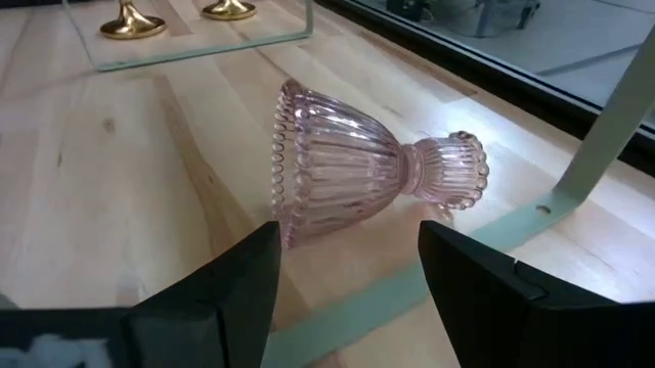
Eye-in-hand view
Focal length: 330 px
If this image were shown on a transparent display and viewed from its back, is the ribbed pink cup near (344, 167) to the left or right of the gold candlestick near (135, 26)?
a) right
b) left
b
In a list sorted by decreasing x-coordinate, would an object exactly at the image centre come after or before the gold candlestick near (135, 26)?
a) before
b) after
a
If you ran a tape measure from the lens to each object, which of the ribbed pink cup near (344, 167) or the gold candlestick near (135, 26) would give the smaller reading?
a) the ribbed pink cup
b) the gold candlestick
a
